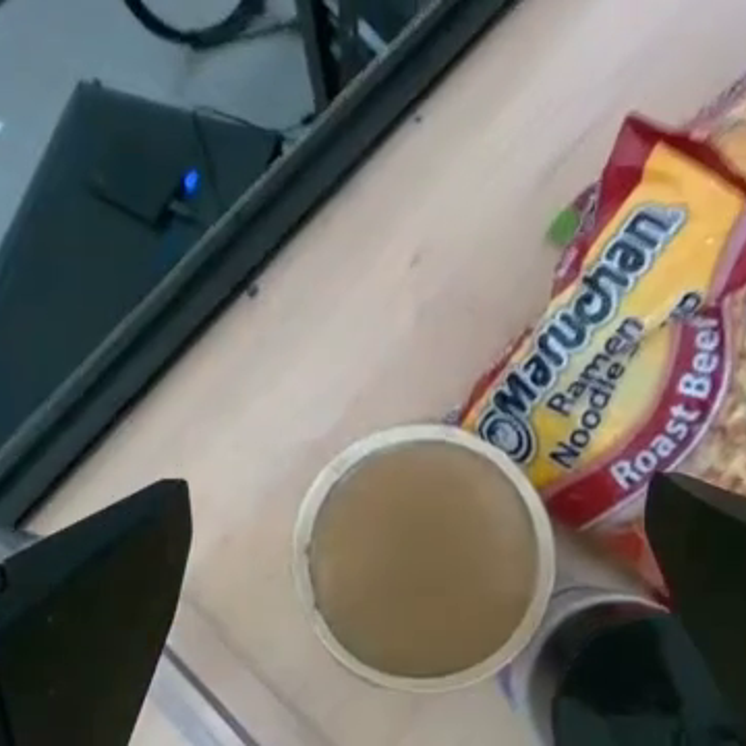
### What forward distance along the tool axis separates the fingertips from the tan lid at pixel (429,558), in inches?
Roughly 1.2 in ahead of the tips.

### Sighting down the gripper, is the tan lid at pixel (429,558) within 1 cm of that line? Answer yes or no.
No.

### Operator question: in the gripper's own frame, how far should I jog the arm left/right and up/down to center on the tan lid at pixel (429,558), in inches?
You'd move 0.3 in right and 1.3 in down.

